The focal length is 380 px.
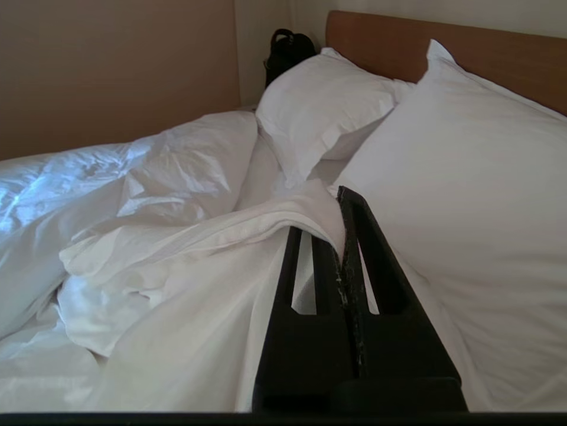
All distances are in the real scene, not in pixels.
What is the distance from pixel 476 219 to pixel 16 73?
85.65 inches

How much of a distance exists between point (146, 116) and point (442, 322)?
1999 mm

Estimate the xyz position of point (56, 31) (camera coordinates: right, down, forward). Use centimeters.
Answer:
(-107.1, -86.2, 186.3)

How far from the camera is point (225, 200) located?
42.35 inches

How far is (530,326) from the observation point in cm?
49.5

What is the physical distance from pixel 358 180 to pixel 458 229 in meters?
0.309

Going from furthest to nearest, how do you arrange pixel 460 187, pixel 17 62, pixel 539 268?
pixel 17 62 → pixel 460 187 → pixel 539 268

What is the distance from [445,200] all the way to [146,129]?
1.914m

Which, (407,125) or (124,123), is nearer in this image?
(407,125)

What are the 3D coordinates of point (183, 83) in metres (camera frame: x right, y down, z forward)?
(-0.546, -0.713, 2.131)

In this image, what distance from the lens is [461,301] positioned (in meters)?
0.591

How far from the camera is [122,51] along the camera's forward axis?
77.92 inches

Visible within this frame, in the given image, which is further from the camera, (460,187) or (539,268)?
(460,187)

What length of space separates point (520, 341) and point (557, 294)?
0.262 ft

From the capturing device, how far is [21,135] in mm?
2052

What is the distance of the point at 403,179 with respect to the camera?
0.790m

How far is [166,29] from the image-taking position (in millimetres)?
1976

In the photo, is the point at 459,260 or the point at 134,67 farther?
the point at 134,67

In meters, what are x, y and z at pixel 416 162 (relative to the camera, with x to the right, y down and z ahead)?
(0.275, -0.104, 0.773)

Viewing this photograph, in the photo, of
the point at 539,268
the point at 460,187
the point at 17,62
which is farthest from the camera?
the point at 17,62

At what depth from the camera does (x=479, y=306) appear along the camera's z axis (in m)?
0.558

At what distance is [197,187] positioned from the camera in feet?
3.637

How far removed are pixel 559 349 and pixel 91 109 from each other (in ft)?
7.331
